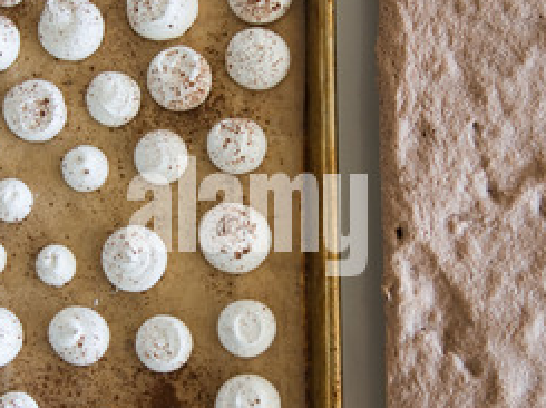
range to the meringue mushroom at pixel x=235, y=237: 60.5 centimetres
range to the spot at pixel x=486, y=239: 58.8 centimetres
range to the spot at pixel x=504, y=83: 59.2 centimetres
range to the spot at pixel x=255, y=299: 61.2 centimetres
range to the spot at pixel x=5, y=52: 62.1 centimetres
